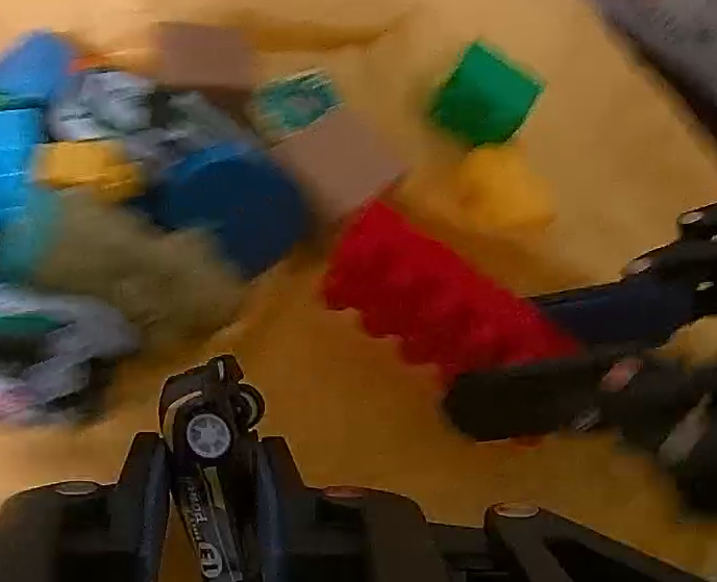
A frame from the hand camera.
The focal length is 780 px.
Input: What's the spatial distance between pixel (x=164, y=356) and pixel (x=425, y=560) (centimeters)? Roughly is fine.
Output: Approx. 12 centimeters.
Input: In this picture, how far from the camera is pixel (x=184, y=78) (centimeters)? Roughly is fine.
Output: Approx. 21 centimeters.
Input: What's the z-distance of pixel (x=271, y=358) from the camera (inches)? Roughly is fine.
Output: Approx. 8 inches.
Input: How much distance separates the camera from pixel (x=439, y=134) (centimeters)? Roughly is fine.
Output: Approx. 26 centimeters.
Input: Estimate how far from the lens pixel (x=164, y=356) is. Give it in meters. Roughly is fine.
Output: Approx. 0.19 meters.
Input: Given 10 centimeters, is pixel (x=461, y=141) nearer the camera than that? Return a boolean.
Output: False
